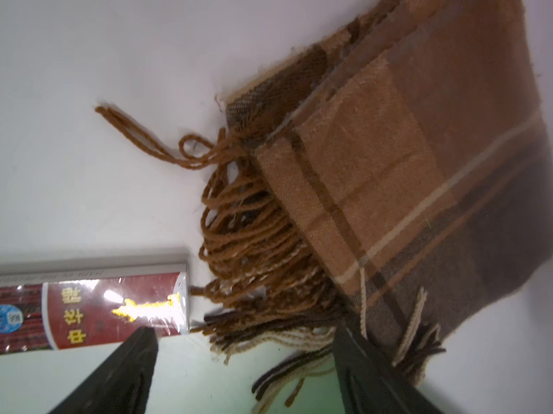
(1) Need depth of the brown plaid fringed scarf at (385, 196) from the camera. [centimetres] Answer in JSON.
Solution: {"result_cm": 17}
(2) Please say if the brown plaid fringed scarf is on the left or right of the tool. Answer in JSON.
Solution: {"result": "right"}
